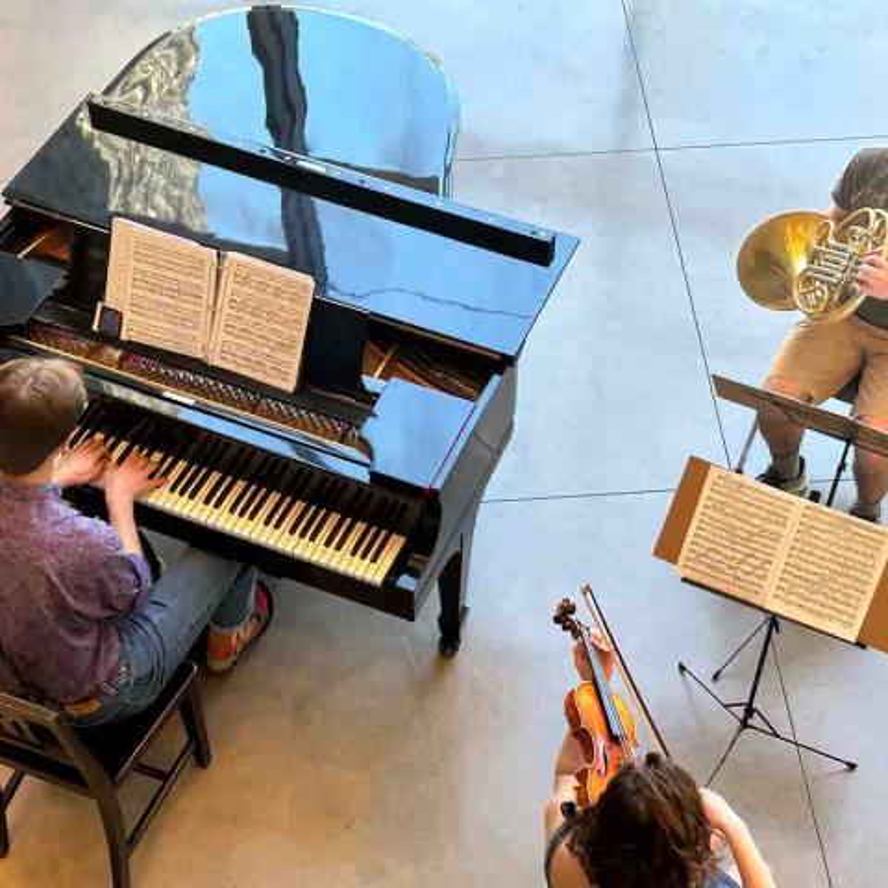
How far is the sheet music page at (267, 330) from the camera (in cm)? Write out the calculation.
Edges: (269, 262), (249, 379)
True size ≈ 28.9 cm
Size in pixels = √((269 - 249)² + (379 - 262)²) = 119 px
Focal length ≈ 1270 px
Depth = focal length × true size / size in pixels = 1270 × 28.9 / 119 = 308.4 cm
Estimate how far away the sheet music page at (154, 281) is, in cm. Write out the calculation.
Edges: (115, 218), (205, 359)
True size ≈ 41.5 cm
Size in pixels = √((205 - 115)² + (359 - 218)²) = 167 px
Depth = focal length × true size / size in pixels = 1270 × 41.5 / 167 = 315.6 cm
